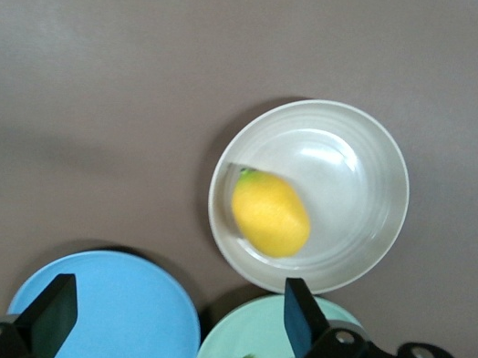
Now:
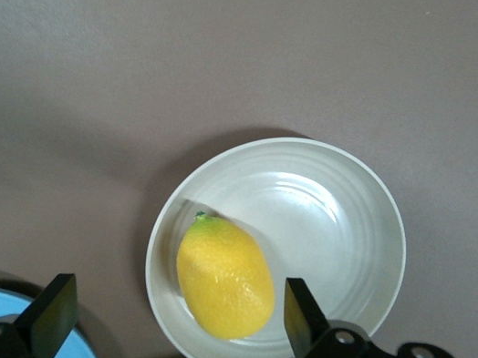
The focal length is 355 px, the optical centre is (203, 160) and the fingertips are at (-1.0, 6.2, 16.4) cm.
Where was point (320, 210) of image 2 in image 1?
[336, 155]
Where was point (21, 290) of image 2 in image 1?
[122, 250]
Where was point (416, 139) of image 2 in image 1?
[402, 85]
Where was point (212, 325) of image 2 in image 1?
[267, 247]
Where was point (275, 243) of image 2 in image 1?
[305, 186]
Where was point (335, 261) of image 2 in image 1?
[354, 194]
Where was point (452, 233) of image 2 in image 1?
[447, 155]
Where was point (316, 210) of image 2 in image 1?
[333, 155]
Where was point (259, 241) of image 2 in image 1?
[291, 186]
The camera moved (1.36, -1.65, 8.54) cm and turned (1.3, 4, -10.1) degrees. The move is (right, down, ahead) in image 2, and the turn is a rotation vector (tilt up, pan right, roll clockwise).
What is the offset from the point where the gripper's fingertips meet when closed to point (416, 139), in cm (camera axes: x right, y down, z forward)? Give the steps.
Match in image 1: (402, 85)
Lens distortion: small
Corrected for the turn = (402, 85) rotated by (-1.3, -4, 10.1) degrees = (379, 128)
Disparity in x = 379 − 416 = -37 px
Pixels from centre = 379 − 203 = 176 px
Depth = (focal length × move right − pixels from centre × move ahead) ÷ disparity = (355 × 1.36 − 176 × 8.54) ÷ (-37) = (482.8 − 1503.04) ÷ (-37) = -1020.24 ÷ (-37) = 27.6 cm
Right of the camera = (x − centre x) × depth ÷ focal length = (416 − 203) × 27.6 ÷ 355 = 16.6 cm
Down from the camera = (y − centre y) × depth ÷ focal length = (139 − 160) × 27.6 ÷ 355 = -1.6 cm
From the fingertips = (right, down, depth) − fingertips = (16.6, -1.6, 27.6) − (-1.0, 6.2, 16.4) = (17.6, -7.8, 11.2) cm
Between the fingers? no
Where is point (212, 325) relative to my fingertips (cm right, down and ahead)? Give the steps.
Match in image 1: (267, 247)
Lens distortion: small
Corrected for the turn = (267, 247) rotated by (-1.3, -4, 10.1) degrees = (225, 262)
Disparity in y = 262 − 325 = -63 px
Pixels from centre = 262 − 160 = 102 px
Depth = (focal length × move down − pixels from centre × move ahead) ÷ disparity = (355 × (-1.65) − 102 × 8.54) ÷ (-63) = (-585.75 − 871.08) ÷ (-63) = -1456.83 ÷ (-63) = 23.1 cm
Right of the camera = (x − centre x) × depth ÷ focal length = (212 − 203) × 23.1 ÷ 355 = 0.6 cm
Down from the camera = (y − centre y) × depth ÷ focal length = (325 − 160) × 23.1 ÷ 355 = 10.7 cm
From the fingertips = (right, down, depth) − fingertips = (0.6, 10.7, 23.1) − (-1.0, 6.2, 16.4) = (1.6, 4.5, 6.7) cm
Between the fingers? no
